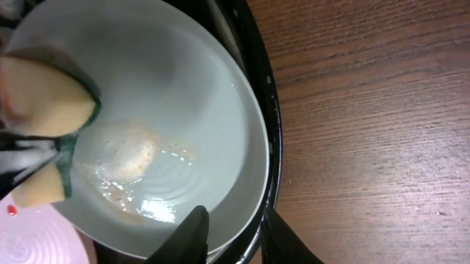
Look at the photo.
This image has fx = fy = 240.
In this wrist-cam shot, is the white plate at pixel (178,99) on the left or the right side of the fingers?
Left, as far as I can tell.
How much should the hand move up or down, in its own frame, to line up with the white plate at pixel (178,99)? In inches, please.
Nudge it 1.0 inches up.
Along the direction of approach, how far does the white plate at pixel (178,99) lie ahead of the tips? In inches, please.
3.2 inches in the pointing direction.
